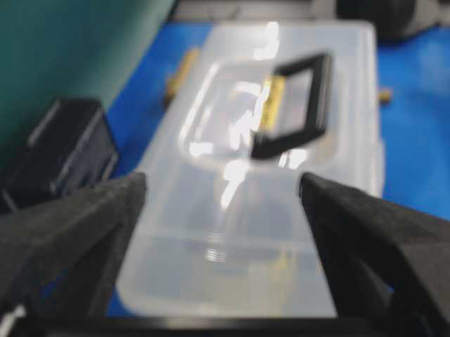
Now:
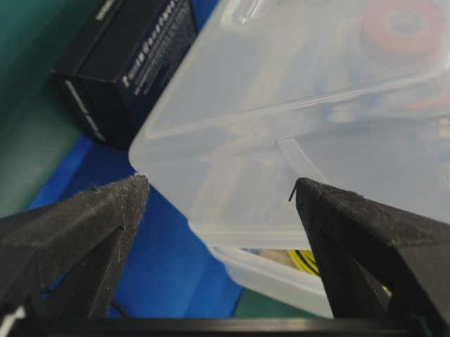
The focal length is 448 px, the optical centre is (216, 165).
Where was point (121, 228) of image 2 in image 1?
on the gripper
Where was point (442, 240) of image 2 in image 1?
on the gripper
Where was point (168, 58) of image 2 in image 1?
[90, 169]
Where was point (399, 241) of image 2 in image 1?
on the gripper
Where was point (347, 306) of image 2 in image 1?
on the gripper
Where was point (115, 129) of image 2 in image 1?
hidden
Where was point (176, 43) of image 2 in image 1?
[97, 157]
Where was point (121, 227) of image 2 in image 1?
on the gripper
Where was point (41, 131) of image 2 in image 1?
out of view
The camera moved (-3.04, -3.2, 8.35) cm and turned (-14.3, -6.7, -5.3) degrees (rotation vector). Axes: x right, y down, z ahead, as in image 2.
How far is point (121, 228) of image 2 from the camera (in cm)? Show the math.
Match in image 1: it moves with the camera, so can't triangulate
Depth by eye ≈ 14.1 cm
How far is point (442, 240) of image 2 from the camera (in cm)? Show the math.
Match in image 1: it moves with the camera, so can't triangulate
Depth by eye ≈ 9.3 cm
